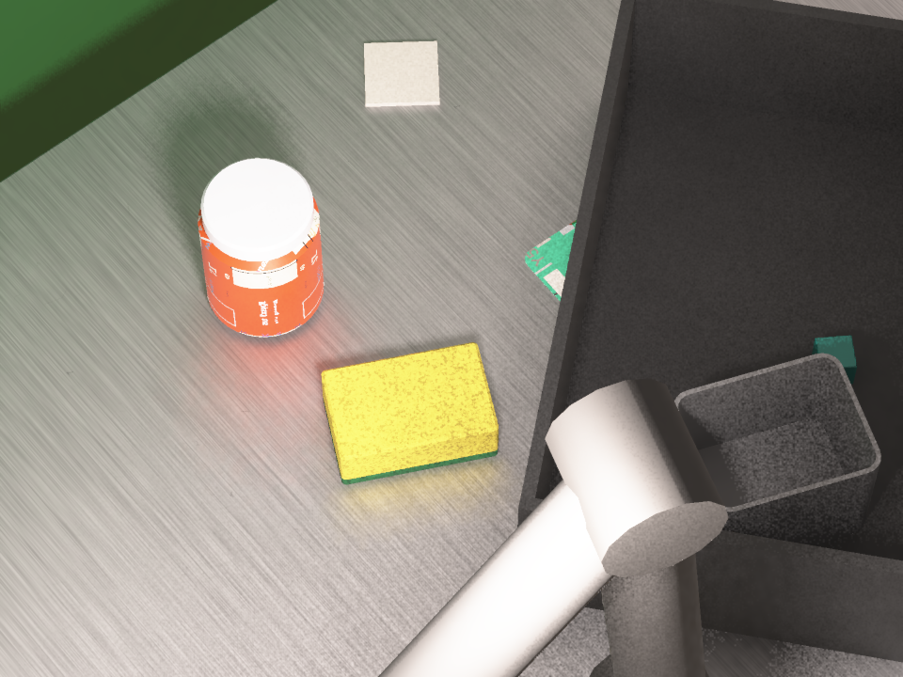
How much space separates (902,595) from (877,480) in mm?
152

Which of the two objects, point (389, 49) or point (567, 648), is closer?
point (567, 648)

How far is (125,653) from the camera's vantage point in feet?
6.27

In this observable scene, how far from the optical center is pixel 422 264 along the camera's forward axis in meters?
2.05

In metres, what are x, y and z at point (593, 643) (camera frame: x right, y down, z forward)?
(0.088, 0.190, 1.913)

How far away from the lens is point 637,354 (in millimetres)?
2015

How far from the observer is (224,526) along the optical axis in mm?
1955

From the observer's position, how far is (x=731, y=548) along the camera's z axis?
1.82m

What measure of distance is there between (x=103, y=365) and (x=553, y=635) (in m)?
0.63

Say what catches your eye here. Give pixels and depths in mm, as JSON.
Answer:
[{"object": "jar", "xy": [261, 247], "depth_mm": 1931}, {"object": "bin", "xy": [786, 449], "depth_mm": 1976}]

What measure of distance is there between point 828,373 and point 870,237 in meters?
0.16

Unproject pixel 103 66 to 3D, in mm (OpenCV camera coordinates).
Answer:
(-260, -204, 2294)

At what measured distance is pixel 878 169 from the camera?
6.849ft

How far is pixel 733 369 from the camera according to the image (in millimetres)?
2009

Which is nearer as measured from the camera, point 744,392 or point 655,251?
point 744,392

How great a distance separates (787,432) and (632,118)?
26.4 cm

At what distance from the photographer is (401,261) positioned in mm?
2054

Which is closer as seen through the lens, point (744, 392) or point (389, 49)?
point (744, 392)
